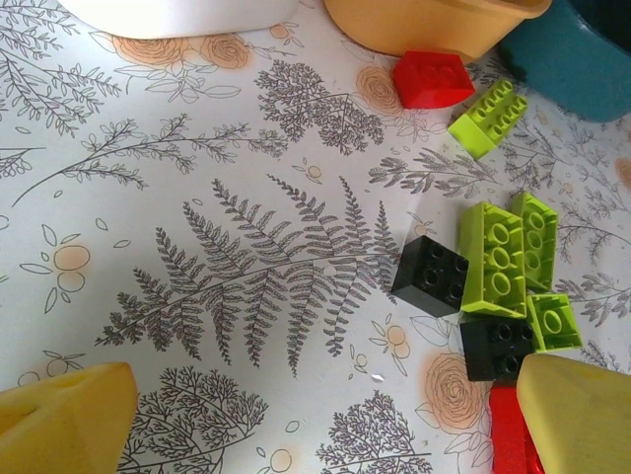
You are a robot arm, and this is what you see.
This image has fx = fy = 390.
Q1. Which direction, right or left, would you tug the lime square brick at (x=480, y=128) to get it farther from the middle of the image?
A1. Right.

Q2. Imagine wiping the image blank with a sideways stroke beginning at the right border. Does the lime square brick at (x=480, y=128) vanish ahead of the centre point?
A2. Yes.

